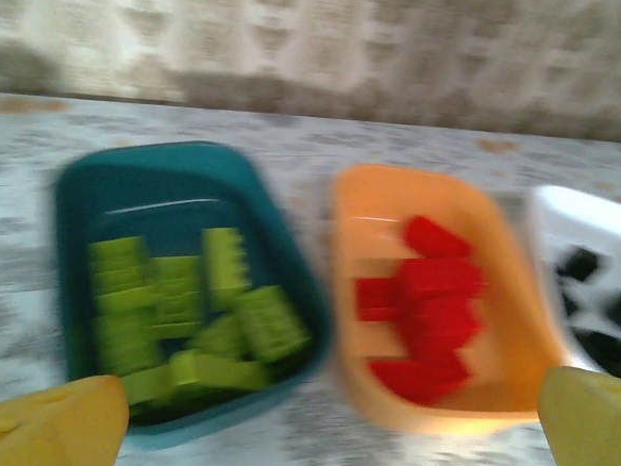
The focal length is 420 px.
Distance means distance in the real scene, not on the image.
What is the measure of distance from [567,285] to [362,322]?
24.1 centimetres

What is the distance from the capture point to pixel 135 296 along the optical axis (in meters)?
0.298

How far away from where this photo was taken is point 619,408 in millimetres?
68

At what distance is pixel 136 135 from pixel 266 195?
0.216 metres

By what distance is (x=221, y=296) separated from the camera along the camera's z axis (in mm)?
313

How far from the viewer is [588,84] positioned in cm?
62.7

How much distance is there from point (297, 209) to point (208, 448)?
0.244 metres

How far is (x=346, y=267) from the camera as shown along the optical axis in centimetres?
30.7

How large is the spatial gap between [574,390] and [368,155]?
0.474 metres

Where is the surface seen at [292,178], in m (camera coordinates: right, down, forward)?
(-0.020, -0.062, 0.474)

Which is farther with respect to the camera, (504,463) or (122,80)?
(122,80)

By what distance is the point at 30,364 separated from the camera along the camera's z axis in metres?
0.285

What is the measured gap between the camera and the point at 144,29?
478 millimetres

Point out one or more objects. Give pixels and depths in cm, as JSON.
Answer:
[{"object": "white tub", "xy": [575, 213], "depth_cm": 45.6}, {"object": "dark teal tub", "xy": [140, 187], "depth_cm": 37.8}, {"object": "orange tub", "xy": [363, 209], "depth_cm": 43.0}]

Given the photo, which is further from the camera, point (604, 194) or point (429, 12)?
point (604, 194)

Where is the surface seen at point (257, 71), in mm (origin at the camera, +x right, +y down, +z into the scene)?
(-67, -206, 535)

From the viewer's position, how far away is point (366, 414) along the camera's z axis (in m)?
0.286

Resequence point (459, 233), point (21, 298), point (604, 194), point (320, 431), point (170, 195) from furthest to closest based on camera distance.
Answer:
1. point (604, 194)
2. point (459, 233)
3. point (170, 195)
4. point (21, 298)
5. point (320, 431)
